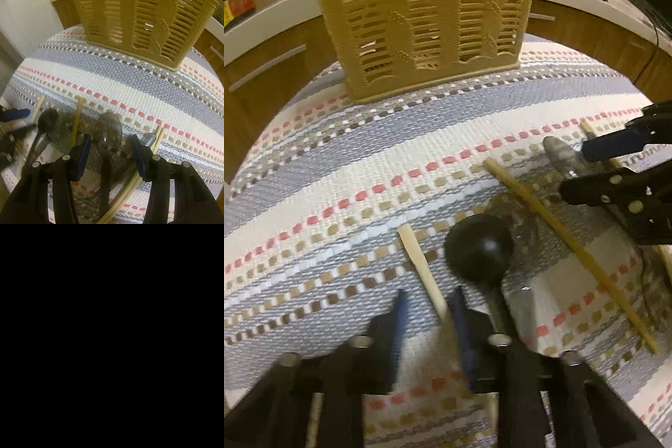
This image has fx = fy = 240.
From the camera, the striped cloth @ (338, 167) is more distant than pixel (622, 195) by 7 centimetres.
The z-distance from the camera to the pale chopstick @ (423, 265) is 14 centimetres.
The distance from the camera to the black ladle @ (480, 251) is 13 centimetres.
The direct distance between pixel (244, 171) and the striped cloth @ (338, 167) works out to 11 centimetres.
